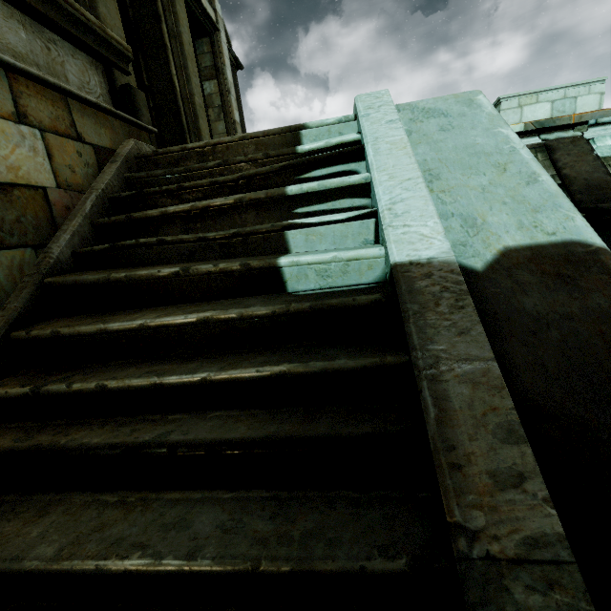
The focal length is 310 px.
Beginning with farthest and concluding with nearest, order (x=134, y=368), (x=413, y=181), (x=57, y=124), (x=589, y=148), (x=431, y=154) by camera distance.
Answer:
(x=589, y=148), (x=57, y=124), (x=431, y=154), (x=413, y=181), (x=134, y=368)

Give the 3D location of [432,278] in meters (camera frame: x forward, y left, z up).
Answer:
(1.54, -0.64, 0.14)

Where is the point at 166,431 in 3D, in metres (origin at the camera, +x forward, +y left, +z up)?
(1.48, 0.67, -0.61)

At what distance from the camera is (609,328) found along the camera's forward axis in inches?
53.9

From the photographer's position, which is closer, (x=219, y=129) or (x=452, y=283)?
(x=452, y=283)

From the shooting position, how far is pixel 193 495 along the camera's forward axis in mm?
1373

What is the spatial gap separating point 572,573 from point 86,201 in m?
3.60

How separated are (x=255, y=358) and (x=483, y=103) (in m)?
2.91

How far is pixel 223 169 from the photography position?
2957 millimetres

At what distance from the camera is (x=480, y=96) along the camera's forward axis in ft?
8.93

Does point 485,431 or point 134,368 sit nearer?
point 485,431

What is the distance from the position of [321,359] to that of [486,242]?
119cm

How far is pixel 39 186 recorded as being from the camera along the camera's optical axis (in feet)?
7.64

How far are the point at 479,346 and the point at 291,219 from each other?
163cm

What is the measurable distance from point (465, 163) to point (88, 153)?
3245mm

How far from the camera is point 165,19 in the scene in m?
5.25

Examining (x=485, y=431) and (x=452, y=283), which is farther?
(x=452, y=283)

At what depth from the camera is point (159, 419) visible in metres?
1.58

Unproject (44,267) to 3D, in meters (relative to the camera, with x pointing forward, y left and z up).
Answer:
(2.19, 1.87, 0.27)

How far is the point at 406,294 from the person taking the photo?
151 cm

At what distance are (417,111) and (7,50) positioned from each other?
11.1ft

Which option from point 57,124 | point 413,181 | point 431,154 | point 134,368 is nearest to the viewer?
point 134,368

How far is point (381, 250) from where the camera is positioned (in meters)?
1.88
